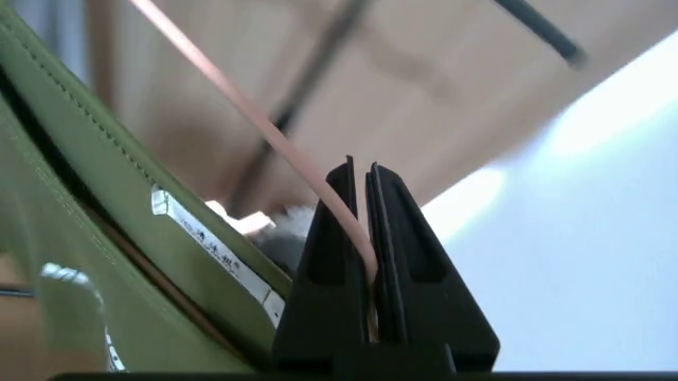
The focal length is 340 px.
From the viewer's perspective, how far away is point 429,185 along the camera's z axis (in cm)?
110.7

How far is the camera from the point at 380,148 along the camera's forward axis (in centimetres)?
102.5

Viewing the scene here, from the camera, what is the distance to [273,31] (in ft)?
2.430

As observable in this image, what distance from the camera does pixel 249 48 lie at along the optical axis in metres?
0.769

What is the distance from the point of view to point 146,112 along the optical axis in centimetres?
89.5

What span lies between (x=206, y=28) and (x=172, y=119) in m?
0.295

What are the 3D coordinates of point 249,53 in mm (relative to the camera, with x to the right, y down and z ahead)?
(-204, -310, 782)

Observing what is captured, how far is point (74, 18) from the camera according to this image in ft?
2.235

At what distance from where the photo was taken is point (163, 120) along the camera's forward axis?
0.917m

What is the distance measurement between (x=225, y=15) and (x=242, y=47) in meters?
0.076

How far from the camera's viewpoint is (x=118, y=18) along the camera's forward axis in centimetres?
68.4

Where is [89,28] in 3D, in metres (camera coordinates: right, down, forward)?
(-0.510, -0.330, 0.698)

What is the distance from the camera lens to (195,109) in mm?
891

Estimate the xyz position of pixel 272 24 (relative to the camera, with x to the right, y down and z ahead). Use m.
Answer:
(-0.141, -0.349, 0.729)

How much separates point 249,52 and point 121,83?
323mm
